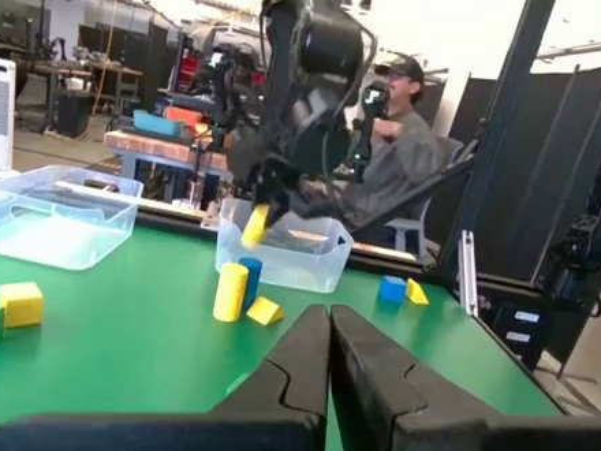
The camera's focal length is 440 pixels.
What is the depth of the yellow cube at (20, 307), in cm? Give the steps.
Real size ≈ 4.1 cm
Endpoints: (18, 283), (23, 325)
Size in pixels = √((23 − 18)² + (325 − 283)²) = 42 px
Depth = focal length × real size / size in pixels = 440 × 4.1 / 42 = 43.0 cm
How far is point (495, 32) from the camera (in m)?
3.804
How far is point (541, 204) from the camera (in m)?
2.465
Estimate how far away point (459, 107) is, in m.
3.727
